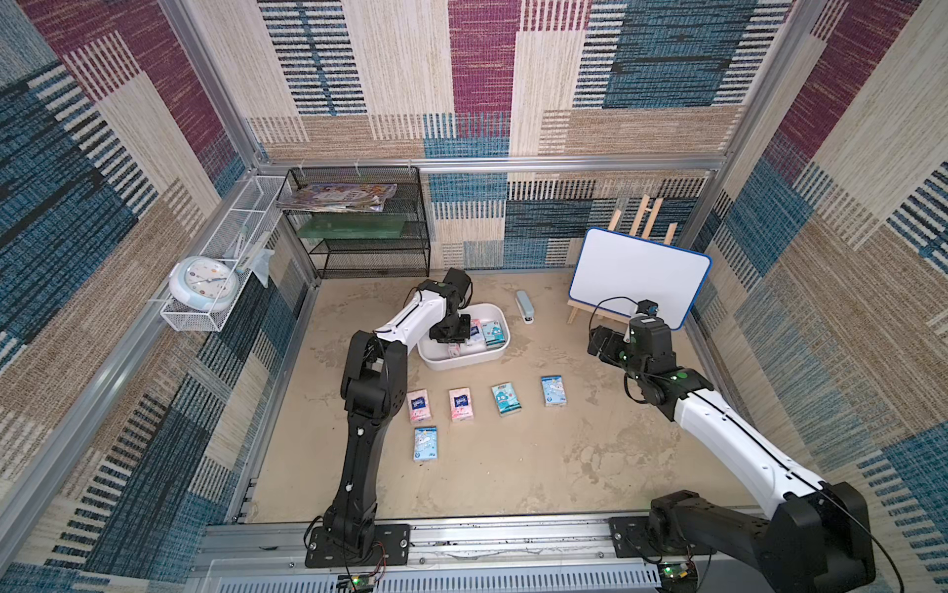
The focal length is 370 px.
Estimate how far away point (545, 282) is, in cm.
121.8
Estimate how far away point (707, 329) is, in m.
1.09
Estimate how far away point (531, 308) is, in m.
1.07
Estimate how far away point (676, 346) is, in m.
1.04
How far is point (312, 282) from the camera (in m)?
1.25
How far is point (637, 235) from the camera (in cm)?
92.1
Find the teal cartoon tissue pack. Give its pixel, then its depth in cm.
(506, 401), 91.6 cm
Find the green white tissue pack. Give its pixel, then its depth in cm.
(492, 332), 104.3 cm
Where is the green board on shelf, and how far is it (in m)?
(319, 225), 1.005 m
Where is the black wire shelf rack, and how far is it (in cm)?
(408, 256), 121.4 cm
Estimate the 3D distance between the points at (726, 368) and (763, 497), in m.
0.66
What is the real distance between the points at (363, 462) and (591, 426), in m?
0.54
